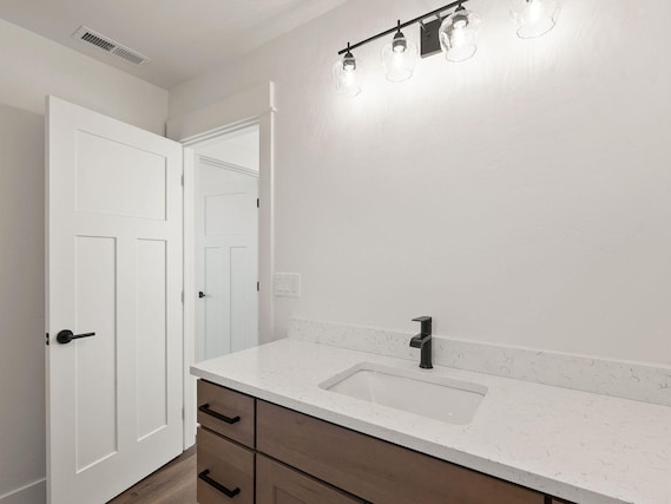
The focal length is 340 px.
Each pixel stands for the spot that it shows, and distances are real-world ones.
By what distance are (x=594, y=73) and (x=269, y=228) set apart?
1.41 m

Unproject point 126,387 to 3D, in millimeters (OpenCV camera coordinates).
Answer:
(-1153, 749, 1859)

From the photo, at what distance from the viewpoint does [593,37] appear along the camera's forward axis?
1044mm

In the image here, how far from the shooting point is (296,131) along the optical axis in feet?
5.57

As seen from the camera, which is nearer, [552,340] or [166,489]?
[552,340]

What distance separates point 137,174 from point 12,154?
55 cm

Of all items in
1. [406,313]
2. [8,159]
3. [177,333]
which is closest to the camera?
[406,313]

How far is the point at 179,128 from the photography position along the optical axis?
2.25 metres

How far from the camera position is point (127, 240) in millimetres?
1874

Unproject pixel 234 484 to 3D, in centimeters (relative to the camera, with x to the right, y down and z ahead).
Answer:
(-33, 75, 110)

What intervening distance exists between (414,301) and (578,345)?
1.72 feet

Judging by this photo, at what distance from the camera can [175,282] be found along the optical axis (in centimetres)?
217

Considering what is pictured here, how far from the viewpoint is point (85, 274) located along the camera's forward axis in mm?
1683

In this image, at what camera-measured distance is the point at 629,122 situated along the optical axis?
3.28 ft

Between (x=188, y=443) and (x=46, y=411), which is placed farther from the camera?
(x=188, y=443)

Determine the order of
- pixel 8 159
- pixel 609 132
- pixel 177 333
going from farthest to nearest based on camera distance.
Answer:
pixel 177 333 > pixel 8 159 > pixel 609 132

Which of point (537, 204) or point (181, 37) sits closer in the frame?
point (537, 204)

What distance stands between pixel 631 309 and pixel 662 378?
0.19 meters

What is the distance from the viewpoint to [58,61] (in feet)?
6.03

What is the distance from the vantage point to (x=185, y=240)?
2.25 metres

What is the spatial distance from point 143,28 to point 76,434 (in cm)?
205

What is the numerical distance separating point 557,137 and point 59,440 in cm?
237

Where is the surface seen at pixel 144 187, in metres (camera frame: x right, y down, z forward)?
(-1.13, -0.38, 1.99)
